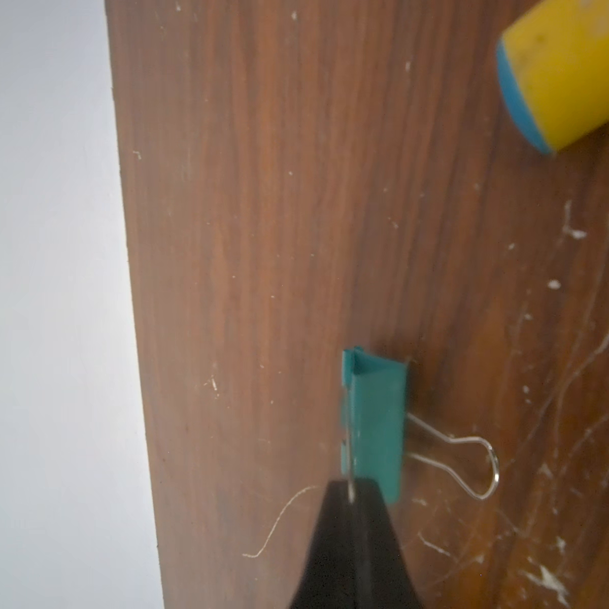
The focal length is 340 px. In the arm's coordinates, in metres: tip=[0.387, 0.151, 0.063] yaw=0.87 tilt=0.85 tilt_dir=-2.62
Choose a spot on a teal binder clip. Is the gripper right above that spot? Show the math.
Teal binder clip: at (367, 455)
Spot straight below the gripper: (429, 436)
Gap right in the image ≈ -0.013 m
Gap up in the image ≈ -0.006 m
Image right, in the arm's axes = (cos(yaw), sin(yaw)) = (cos(0.87), sin(0.87)) = (0.645, 0.764)
Image up, in the arm's axes = (-sin(yaw), cos(yaw)) = (-0.764, 0.645)
Move = gap right × image right + gap up × image up = -0.013 × (0.645, 0.764) + (-0.006) × (-0.764, 0.645) = (-0.004, -0.014) m
Goal = tip + move = (0.387, 0.151) + (-0.004, -0.014) = (0.383, 0.137) m
Length of the move = √((-0.004)² + (-0.014)²) = 0.015 m
Lined up (within 0.02 m)? 0.015 < 0.02, so yes
